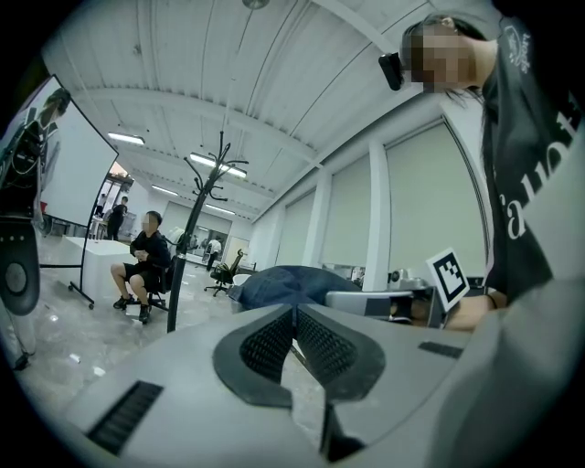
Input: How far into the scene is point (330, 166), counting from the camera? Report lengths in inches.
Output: 80.2 inches.
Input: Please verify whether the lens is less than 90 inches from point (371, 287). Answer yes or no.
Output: Yes.
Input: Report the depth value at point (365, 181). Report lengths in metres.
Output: 1.504 metres.
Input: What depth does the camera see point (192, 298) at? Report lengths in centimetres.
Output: 213.6 centimetres.
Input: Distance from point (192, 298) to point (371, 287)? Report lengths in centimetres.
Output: 293.1 centimetres.
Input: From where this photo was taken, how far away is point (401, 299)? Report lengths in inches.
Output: 5.1 inches.
